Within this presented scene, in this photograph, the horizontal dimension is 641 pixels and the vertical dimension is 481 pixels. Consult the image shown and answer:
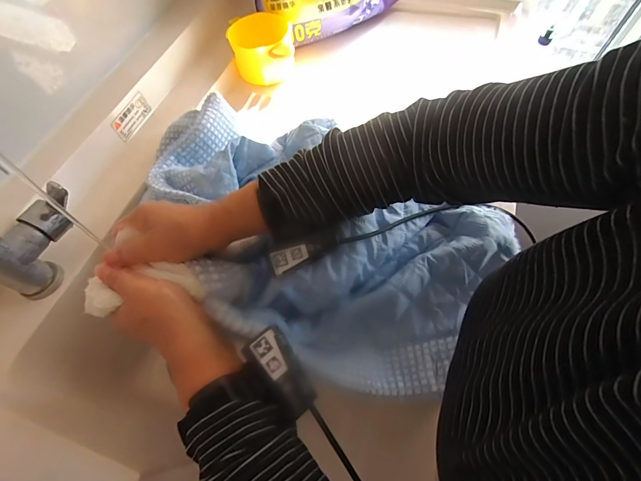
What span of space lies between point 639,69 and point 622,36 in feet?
2.883

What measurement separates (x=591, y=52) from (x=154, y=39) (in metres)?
1.070

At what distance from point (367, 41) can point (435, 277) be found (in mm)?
591

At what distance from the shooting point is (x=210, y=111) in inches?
18.41

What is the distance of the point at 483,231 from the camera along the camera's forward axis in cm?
37.3

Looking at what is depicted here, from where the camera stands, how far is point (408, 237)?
1.284ft

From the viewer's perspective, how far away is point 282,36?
1.896ft

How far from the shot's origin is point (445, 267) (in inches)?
14.60

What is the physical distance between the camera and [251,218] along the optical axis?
31.2 cm

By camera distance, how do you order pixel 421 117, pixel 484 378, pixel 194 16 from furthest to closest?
pixel 194 16 → pixel 421 117 → pixel 484 378

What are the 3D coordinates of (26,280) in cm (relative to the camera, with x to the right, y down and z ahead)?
(-32.9, 4.5, 38.1)

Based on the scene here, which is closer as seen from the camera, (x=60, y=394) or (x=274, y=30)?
(x=60, y=394)

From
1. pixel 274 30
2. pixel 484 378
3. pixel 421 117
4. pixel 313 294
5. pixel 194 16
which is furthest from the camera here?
pixel 194 16

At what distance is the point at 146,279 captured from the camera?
297 millimetres

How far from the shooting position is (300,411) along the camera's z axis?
270mm

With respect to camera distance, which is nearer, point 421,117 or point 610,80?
point 610,80

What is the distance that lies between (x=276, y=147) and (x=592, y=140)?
1.230ft

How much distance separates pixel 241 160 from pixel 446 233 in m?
0.268

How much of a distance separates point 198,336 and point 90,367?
0.285 meters

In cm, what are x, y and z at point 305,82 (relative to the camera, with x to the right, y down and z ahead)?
(-3.4, -36.4, 77.4)

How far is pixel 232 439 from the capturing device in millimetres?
241

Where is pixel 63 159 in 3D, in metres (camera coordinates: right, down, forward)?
(-0.360, -0.113, 0.474)

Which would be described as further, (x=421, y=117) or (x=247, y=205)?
(x=247, y=205)
